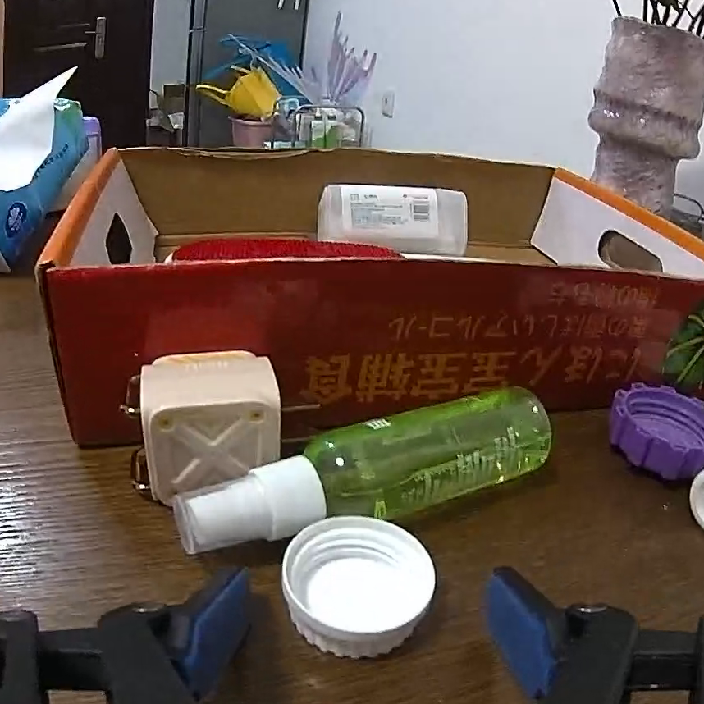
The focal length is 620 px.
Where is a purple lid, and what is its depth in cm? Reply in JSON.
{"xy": [666, 429], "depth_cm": 23.5}
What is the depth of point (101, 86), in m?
3.654
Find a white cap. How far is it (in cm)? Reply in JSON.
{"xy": [358, 587], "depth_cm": 15.8}
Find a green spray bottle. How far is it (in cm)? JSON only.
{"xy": [424, 451], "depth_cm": 18.8}
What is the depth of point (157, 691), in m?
0.073
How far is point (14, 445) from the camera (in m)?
0.205
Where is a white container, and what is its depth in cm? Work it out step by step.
Location: (390, 217)
Edge pixels: (318, 214), (467, 224)
Apparent span = √((467 - 318)² + (224 - 214)²) = 149 px
Actual span ≈ 8.7 cm
Depth = focal length × actual span / apparent span = 620 × 8.7 / 149 = 36.2 cm
